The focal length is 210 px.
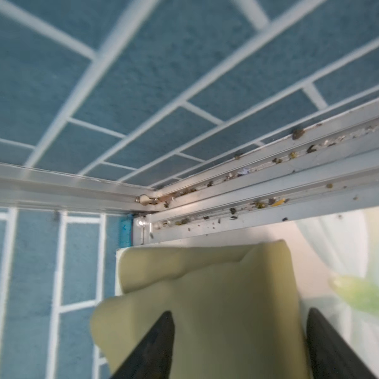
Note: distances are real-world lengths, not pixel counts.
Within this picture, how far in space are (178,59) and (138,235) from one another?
0.212m

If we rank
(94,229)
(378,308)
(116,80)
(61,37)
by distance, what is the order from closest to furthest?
(378,308), (61,37), (116,80), (94,229)

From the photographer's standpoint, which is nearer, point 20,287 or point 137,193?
point 20,287

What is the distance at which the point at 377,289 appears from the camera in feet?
0.257

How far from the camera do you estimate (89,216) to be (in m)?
0.303

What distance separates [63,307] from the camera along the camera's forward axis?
0.872 feet

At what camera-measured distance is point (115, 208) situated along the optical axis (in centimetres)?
29.8

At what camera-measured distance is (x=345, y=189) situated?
0.110 metres

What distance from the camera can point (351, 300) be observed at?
3.37 inches

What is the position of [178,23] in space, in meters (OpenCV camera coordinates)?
(-0.003, -0.063, 0.092)

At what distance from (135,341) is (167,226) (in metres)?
0.110

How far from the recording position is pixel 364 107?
0.433 ft

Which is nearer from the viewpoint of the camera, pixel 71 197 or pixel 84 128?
pixel 84 128

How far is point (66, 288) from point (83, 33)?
0.828 ft

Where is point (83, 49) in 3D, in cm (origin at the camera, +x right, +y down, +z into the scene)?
(-4.4, -5.7, 11.0)

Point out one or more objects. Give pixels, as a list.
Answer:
- cloth (218, 288)
- aluminium rail (355, 157)

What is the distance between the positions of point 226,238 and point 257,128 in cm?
8.7

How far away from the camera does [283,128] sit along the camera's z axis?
167 mm
